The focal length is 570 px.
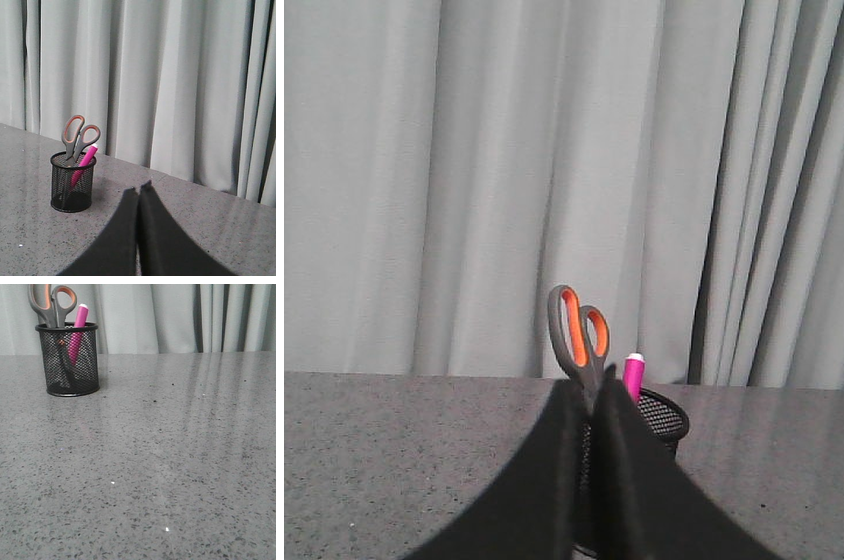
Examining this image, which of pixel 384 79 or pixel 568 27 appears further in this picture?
pixel 568 27

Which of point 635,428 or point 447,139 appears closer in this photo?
point 635,428

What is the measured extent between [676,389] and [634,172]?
0.954ft

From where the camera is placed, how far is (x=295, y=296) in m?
0.635

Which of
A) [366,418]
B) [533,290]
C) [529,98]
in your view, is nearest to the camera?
[366,418]

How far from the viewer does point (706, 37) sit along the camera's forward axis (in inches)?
27.80

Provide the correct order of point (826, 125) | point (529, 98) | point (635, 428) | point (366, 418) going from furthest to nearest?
point (826, 125) → point (529, 98) → point (366, 418) → point (635, 428)

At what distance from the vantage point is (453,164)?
0.640 meters

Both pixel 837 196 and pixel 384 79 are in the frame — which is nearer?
pixel 384 79

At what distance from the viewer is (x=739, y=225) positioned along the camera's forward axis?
772mm

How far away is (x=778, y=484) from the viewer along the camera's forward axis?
0.557 m

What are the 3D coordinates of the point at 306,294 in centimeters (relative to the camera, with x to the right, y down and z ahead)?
(-27.4, 1.5, 63.3)

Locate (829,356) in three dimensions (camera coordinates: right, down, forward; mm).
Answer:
(412, 118, 885)

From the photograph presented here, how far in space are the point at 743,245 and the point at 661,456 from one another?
74.0cm

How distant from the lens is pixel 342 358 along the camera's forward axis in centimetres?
63.8

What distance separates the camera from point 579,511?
94 mm

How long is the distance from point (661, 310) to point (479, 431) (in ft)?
1.080

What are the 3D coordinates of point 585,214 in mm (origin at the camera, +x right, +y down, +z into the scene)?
(26, -79, 684)

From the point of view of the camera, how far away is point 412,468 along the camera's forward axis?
48.5 cm

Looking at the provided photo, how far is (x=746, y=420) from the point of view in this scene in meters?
0.695

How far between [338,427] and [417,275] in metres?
0.179

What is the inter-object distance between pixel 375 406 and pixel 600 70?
0.433m

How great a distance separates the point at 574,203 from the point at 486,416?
263 mm
